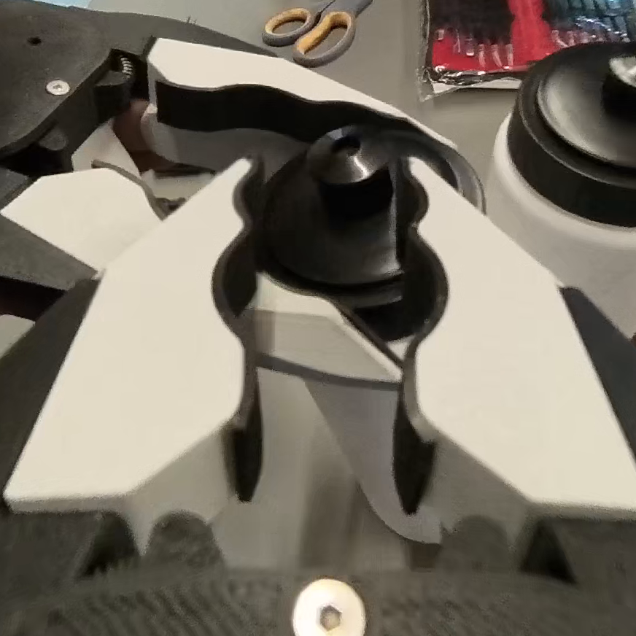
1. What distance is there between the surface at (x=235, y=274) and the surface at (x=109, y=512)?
Approximately 0.045 meters
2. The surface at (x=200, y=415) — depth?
Approximately 0.075 meters
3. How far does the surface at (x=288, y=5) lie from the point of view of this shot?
Approximately 0.538 meters
